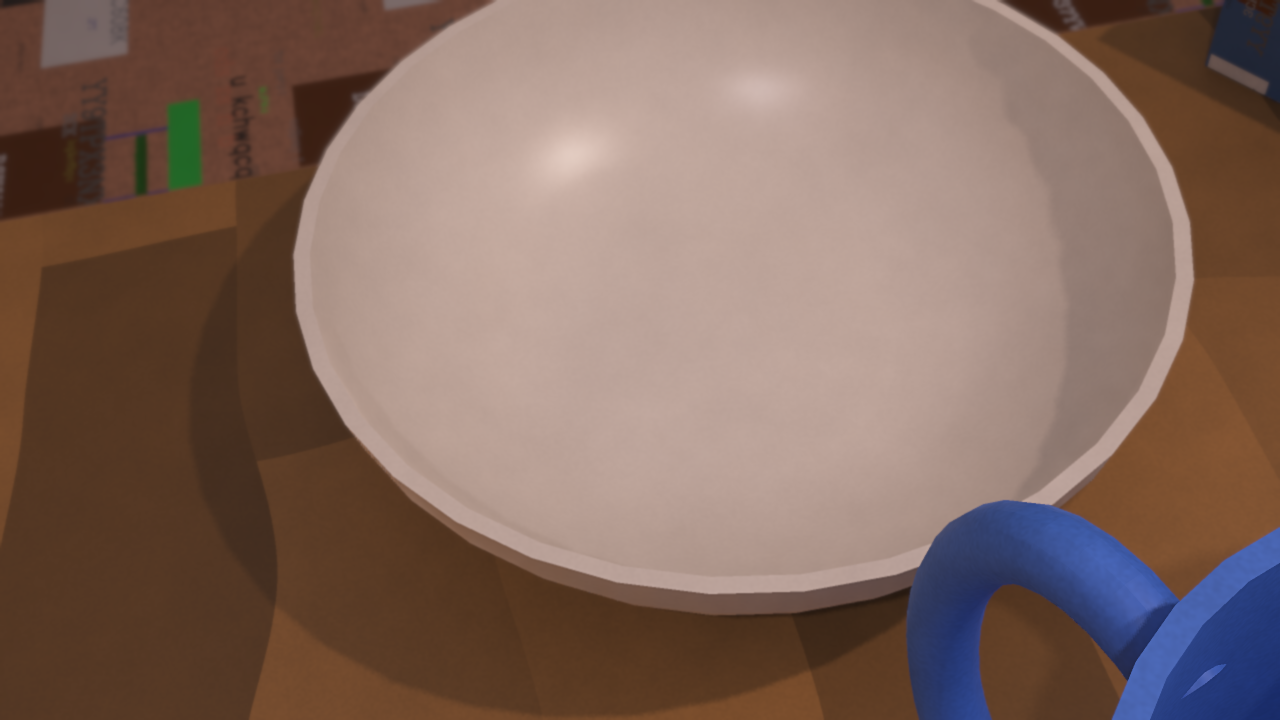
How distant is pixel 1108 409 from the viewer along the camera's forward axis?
0.876 ft

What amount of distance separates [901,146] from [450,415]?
116mm

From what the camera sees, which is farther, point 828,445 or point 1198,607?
point 828,445

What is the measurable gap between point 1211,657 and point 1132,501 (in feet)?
0.443

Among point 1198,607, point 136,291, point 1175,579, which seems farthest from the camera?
point 136,291

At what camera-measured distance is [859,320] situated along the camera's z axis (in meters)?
0.316

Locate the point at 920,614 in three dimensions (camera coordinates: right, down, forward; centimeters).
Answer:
(3.7, 3.3, 20.2)

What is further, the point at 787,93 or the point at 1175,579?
the point at 787,93

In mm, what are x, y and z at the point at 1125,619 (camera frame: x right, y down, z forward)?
(52, 28, 164)

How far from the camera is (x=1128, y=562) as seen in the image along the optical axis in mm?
167

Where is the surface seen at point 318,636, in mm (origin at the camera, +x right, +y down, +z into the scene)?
(-58, 50, 280)

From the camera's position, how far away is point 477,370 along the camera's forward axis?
0.307m

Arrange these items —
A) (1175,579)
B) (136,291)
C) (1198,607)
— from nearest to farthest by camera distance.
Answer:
(1198,607) < (1175,579) < (136,291)

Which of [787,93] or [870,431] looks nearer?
[870,431]

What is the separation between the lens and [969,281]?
0.317 meters

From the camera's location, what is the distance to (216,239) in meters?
0.346

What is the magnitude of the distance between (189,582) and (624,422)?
88 mm

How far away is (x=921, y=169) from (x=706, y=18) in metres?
0.058

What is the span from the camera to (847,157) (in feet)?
1.110

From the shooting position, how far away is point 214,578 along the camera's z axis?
0.947 feet

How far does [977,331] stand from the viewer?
30.9 cm

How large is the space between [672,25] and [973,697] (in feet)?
0.589

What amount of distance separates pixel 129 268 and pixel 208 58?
118.0 centimetres
